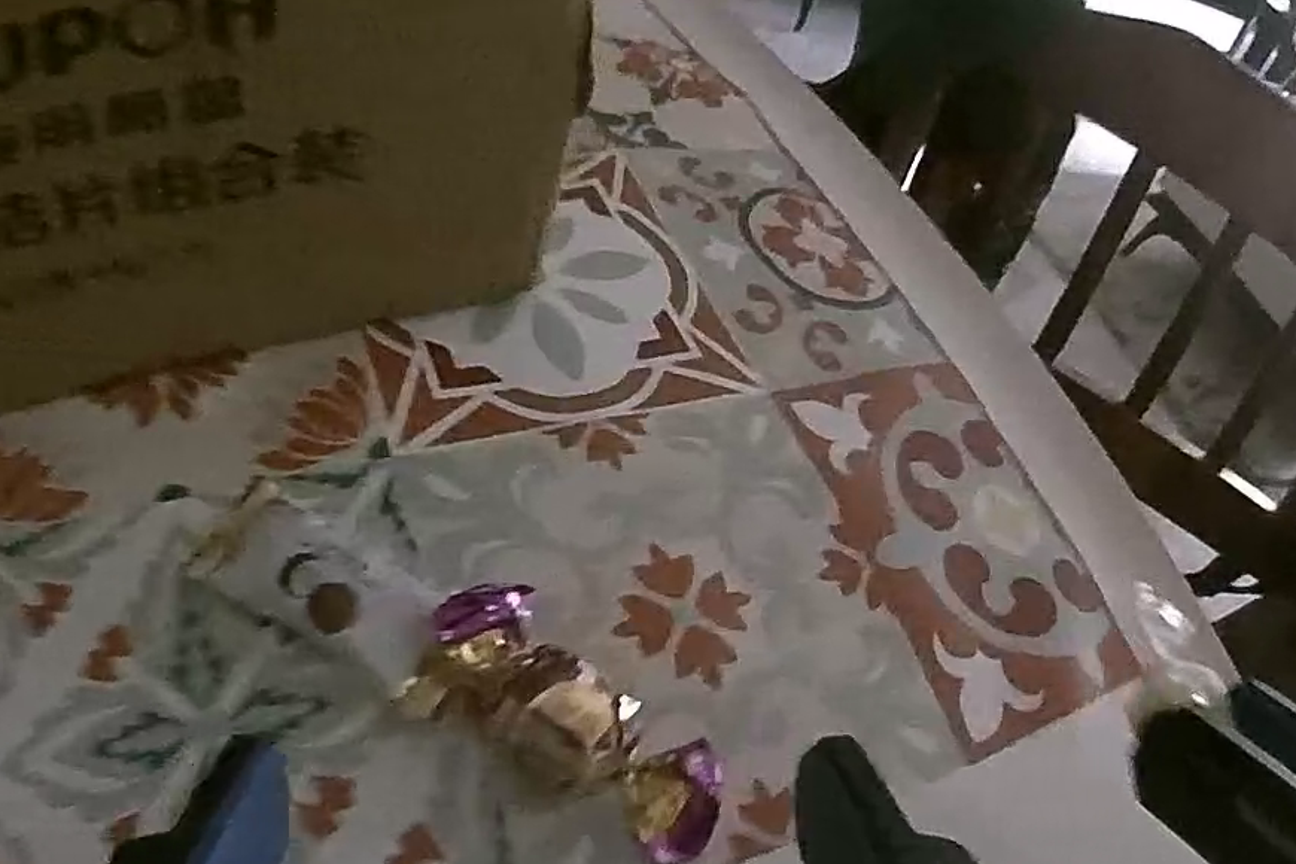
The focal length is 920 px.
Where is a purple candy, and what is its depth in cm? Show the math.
Position in the image: (489, 608)
Edge pixels: (433, 619), (529, 608)
Apparent size = √((529 − 433)² + (619 − 608)²) = 97 px
Real size ≈ 1.7 cm
Depth = focal length × real size ÷ apparent size = 920 × 1.7 ÷ 97 = 16.1 cm
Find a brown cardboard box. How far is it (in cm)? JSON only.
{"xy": [9, 36], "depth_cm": 11.1}
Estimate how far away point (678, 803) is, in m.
0.144
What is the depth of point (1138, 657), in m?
0.187
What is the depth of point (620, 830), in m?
0.152
